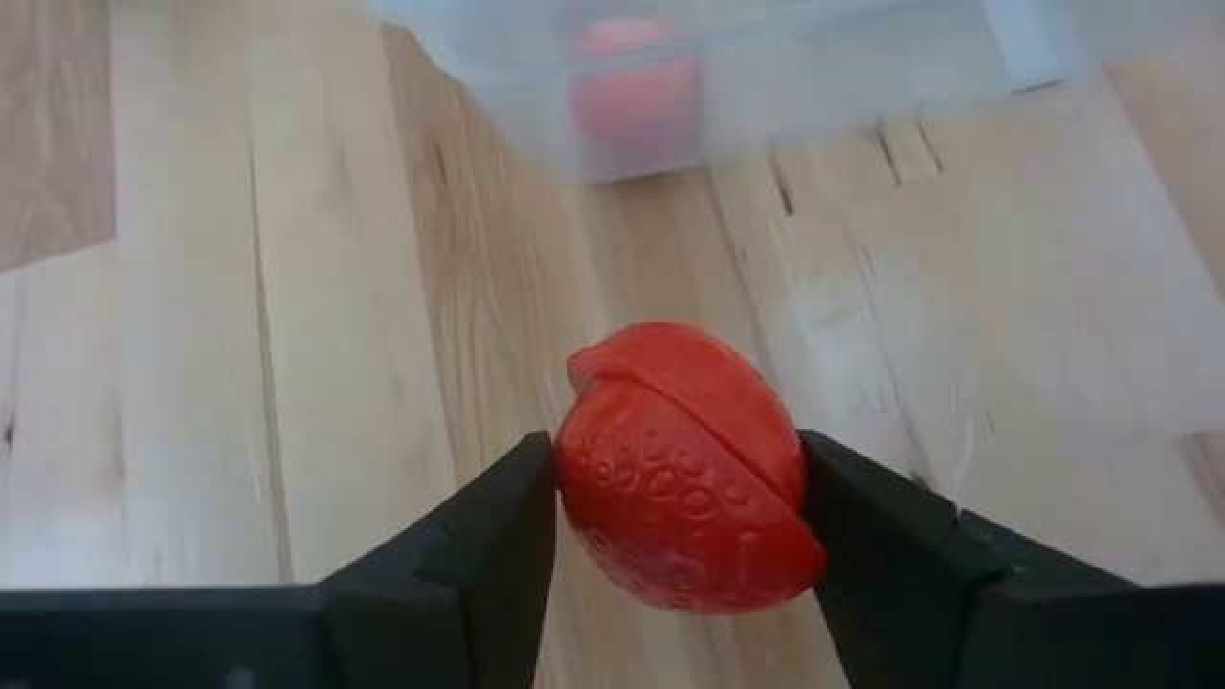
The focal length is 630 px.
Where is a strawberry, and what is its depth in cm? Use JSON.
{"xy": [684, 466], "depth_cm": 8.5}
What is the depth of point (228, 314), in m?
0.166
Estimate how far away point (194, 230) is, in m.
0.174
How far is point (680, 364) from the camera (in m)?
0.094
